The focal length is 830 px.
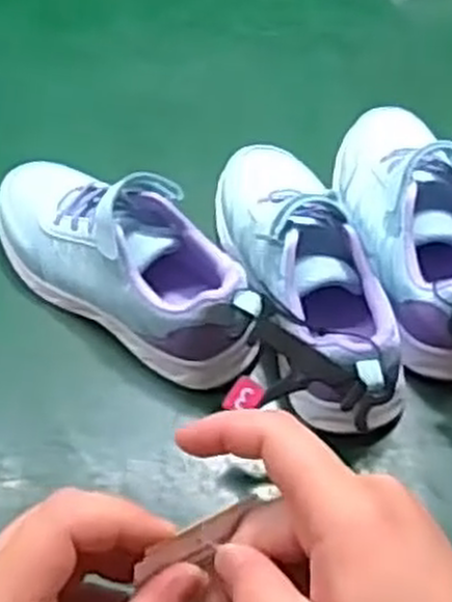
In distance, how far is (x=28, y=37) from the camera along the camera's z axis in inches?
32.90

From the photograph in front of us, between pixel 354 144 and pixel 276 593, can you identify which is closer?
pixel 276 593

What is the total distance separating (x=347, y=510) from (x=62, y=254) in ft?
1.23

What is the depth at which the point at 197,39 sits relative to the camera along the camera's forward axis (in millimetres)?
821

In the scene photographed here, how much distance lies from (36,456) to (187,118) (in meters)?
0.35

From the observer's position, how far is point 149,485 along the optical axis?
1.733 ft

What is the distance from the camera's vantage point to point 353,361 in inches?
19.65

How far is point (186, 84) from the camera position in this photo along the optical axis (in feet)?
2.57

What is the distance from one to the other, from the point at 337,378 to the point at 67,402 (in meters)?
0.19

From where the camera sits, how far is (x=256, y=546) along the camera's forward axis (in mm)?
277

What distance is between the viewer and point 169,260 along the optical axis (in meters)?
0.58

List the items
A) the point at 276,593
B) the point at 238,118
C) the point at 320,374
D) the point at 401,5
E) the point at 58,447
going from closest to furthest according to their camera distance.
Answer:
the point at 276,593, the point at 320,374, the point at 58,447, the point at 238,118, the point at 401,5

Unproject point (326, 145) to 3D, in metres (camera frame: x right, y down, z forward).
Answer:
(0.087, -0.133, 0.703)

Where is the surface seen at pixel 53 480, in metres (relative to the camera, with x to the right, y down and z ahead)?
(-0.109, 0.111, 0.533)

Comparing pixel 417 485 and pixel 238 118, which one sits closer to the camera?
pixel 417 485

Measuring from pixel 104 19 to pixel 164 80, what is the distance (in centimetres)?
12.6

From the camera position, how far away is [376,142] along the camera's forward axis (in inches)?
25.21

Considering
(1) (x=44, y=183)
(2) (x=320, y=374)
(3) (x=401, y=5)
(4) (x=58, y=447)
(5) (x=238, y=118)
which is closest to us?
(2) (x=320, y=374)

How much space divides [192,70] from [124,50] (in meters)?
0.08

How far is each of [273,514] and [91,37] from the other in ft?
2.18

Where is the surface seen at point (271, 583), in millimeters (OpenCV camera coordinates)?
(13, 83, 260)

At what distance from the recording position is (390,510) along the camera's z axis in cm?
25.3

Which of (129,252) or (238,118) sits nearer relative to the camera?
(129,252)
